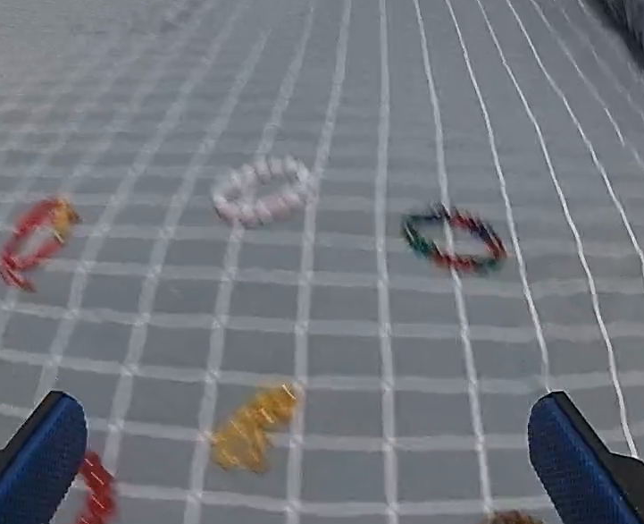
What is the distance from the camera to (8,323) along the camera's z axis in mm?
318

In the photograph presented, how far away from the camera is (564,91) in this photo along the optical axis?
56.0 cm

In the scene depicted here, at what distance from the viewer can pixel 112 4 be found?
0.717 metres

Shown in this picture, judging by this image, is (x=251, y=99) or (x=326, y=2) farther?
(x=326, y=2)

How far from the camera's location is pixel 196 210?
39.6 centimetres

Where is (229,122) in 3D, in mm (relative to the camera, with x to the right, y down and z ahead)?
(-85, -128, 488)

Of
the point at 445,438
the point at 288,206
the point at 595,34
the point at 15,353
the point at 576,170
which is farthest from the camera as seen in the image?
the point at 595,34

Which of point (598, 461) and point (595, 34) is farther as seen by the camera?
point (595, 34)

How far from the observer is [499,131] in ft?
1.612

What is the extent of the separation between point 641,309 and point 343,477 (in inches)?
9.25

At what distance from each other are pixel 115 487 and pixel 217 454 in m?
0.057

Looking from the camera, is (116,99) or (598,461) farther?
(116,99)

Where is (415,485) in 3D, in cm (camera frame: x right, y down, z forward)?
(4.8, 11.4, 26.2)

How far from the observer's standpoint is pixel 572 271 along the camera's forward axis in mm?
360

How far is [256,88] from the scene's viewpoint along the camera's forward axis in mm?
536

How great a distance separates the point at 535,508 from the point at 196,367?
202mm

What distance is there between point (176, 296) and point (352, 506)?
0.170 metres

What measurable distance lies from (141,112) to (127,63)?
0.125m

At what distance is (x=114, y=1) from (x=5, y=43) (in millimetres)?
181

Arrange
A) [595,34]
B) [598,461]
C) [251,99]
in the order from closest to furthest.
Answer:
1. [598,461]
2. [251,99]
3. [595,34]

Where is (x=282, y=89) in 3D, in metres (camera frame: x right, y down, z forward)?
(-0.039, -0.173, 0.535)

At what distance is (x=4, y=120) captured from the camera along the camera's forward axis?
19.42 inches

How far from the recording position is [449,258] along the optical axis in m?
0.369
